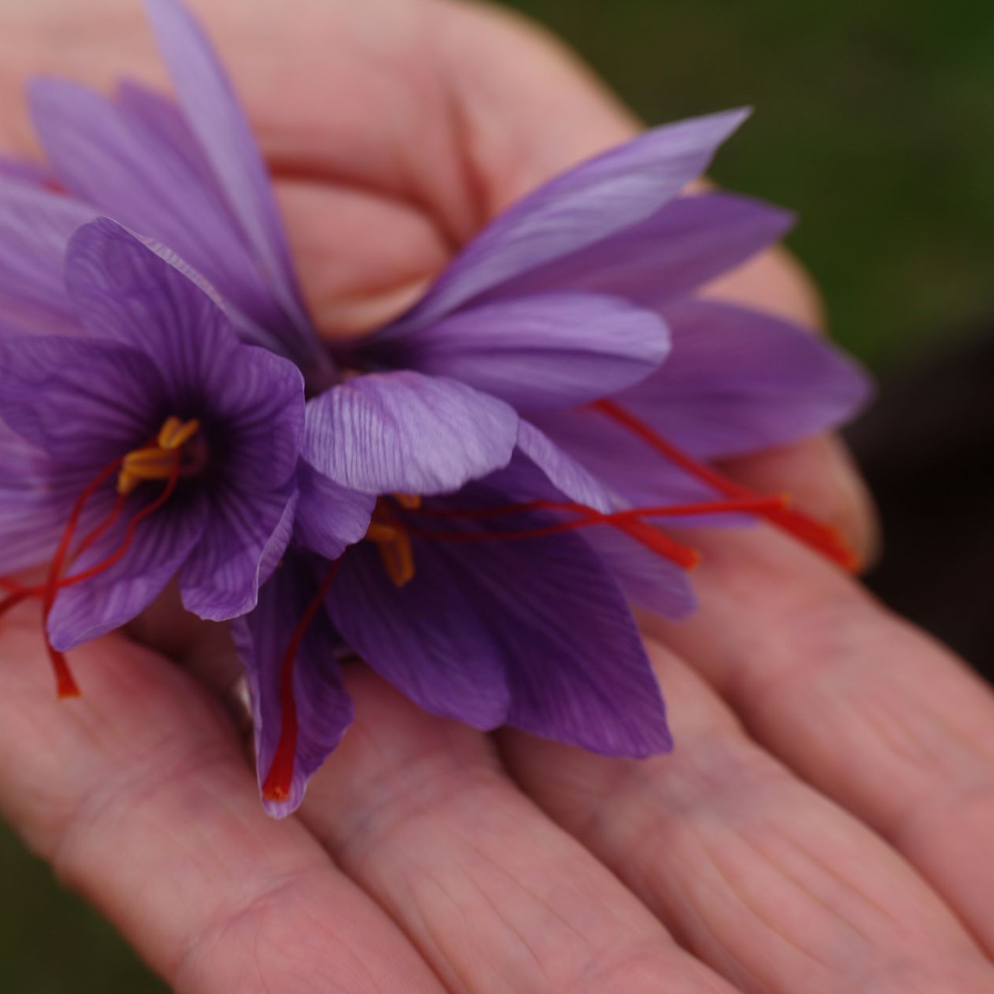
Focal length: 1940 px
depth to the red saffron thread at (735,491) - 17.9cm
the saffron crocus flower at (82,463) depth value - 16.8cm
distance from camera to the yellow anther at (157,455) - 16.5cm
